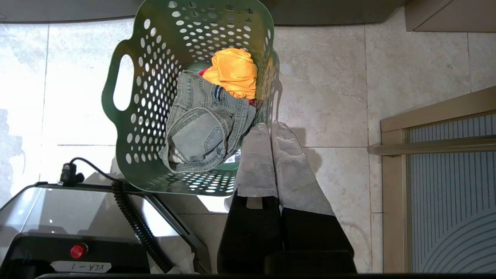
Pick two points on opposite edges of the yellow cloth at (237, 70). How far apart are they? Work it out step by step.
True size ≈ 11.1 cm
Endpoints: (226, 90), (248, 52)
Size in pixels = √((248 - 226)² + (90 - 52)²) = 44 px
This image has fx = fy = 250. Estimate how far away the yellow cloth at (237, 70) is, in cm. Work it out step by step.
Depth = focal length · true size / size in pixels = 250 · 11.1 / 44 = 63.1 cm
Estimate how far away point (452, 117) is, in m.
0.504
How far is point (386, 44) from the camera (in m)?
0.791
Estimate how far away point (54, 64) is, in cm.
76.3
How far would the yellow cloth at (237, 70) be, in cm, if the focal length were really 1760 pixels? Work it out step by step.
Depth = focal length · true size / size in pixels = 1760 · 11.1 / 44 = 444.0 cm
